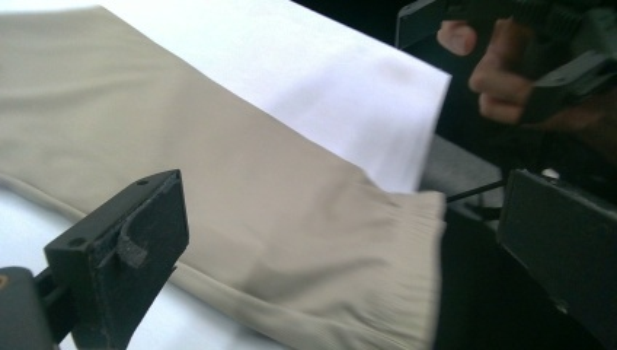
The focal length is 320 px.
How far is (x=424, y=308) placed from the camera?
20.3 cm

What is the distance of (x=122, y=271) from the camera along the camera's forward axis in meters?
0.06

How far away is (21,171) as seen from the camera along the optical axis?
0.18m

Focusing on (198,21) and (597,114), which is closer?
(597,114)

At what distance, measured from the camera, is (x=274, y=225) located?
21.3cm

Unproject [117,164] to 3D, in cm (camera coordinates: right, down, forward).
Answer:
(-12.6, -0.7, 20.7)

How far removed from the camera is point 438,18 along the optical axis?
0.22 m

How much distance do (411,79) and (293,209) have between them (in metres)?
0.30

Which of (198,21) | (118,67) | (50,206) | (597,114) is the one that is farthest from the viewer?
(198,21)

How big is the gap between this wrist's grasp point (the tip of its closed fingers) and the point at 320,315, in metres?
0.10

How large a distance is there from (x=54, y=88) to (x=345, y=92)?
0.874 feet

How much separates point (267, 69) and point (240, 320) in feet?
0.87

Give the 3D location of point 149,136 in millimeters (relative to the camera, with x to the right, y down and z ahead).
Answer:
(-117, -29, 232)

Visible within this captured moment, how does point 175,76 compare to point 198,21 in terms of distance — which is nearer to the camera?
point 175,76

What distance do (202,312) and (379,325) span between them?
0.10m

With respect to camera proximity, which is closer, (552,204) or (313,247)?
(552,204)

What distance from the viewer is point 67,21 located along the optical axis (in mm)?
305

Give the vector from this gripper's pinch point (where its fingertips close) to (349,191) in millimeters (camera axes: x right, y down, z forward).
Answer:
(24, 11, 145)

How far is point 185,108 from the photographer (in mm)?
266

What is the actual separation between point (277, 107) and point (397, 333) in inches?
8.54

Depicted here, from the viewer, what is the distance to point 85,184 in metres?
0.19

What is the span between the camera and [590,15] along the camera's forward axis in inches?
6.60

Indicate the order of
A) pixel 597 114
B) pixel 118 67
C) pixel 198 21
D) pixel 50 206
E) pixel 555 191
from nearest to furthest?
1. pixel 555 191
2. pixel 50 206
3. pixel 597 114
4. pixel 118 67
5. pixel 198 21

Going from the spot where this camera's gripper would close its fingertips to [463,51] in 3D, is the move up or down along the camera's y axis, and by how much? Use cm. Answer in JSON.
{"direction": "up", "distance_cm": 9.1}

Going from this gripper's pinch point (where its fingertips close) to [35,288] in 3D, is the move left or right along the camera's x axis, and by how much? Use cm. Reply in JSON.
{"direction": "left", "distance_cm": 5.5}

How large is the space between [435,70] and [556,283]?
1.526ft

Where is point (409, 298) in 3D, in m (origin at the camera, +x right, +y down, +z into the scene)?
(0.066, 0.080, 0.206)
